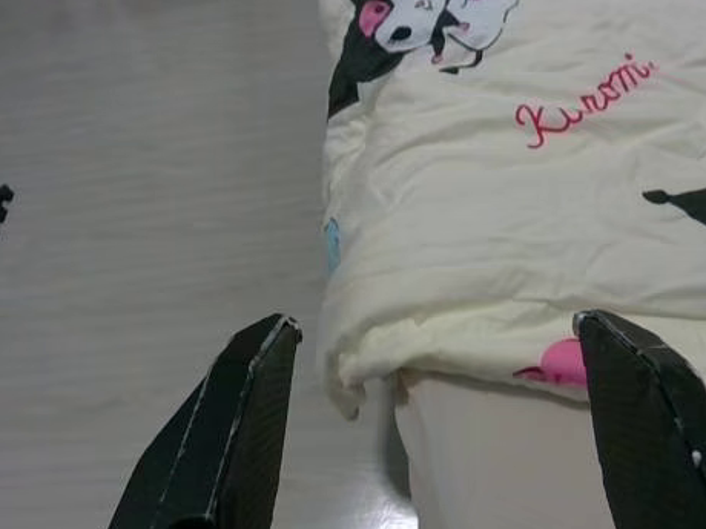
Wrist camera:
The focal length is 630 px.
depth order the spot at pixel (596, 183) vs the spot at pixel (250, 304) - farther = the spot at pixel (250, 304)
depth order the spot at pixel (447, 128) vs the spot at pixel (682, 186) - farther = the spot at pixel (447, 128)
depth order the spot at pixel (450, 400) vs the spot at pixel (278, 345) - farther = the spot at pixel (450, 400)
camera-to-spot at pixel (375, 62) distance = 57.4 cm
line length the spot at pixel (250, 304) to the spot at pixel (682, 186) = 66.8 cm
